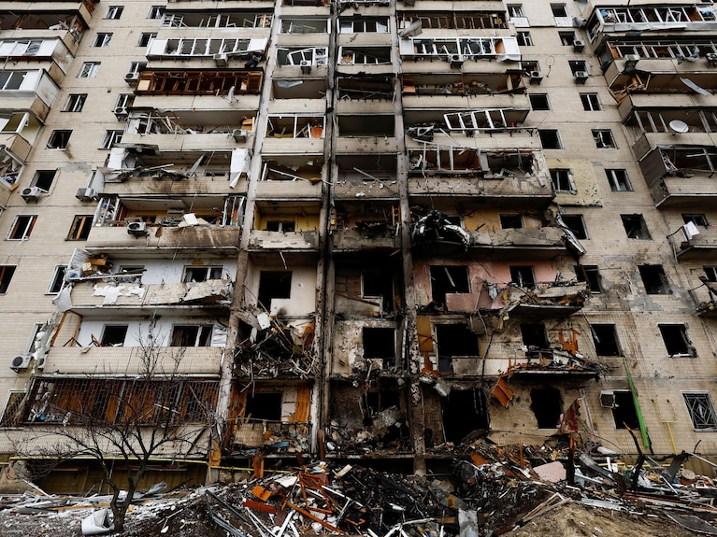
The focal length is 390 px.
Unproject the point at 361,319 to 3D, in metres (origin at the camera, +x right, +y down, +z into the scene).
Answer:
(0.12, 2.40, 18.19)

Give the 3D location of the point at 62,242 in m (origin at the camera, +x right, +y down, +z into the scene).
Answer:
(-15.20, -1.34, 20.01)

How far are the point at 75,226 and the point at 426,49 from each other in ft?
74.9

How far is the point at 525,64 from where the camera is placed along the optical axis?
2524 cm

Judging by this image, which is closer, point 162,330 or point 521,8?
point 162,330

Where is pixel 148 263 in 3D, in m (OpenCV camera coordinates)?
(-10.49, -0.23, 19.45)

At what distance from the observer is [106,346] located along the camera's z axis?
16764 millimetres

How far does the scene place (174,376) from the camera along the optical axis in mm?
15754

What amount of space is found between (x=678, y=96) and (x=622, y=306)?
13.9 metres

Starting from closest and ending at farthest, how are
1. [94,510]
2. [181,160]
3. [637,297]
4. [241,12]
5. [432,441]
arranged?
1. [94,510]
2. [432,441]
3. [637,297]
4. [181,160]
5. [241,12]

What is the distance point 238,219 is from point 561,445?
17.4 m

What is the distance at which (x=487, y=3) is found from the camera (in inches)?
1008

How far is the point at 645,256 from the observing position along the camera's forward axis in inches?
767

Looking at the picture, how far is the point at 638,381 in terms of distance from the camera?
670 inches

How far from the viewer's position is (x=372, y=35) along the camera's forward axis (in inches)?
981

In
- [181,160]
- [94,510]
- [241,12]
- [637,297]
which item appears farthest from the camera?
[241,12]

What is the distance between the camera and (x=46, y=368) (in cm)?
1610

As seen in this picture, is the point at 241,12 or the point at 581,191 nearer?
the point at 581,191

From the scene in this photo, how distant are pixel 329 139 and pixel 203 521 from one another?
18232 mm

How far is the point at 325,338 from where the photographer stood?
1725 cm

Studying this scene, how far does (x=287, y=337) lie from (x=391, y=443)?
242 inches

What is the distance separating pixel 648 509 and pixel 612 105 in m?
23.3

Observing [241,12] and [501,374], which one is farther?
[241,12]
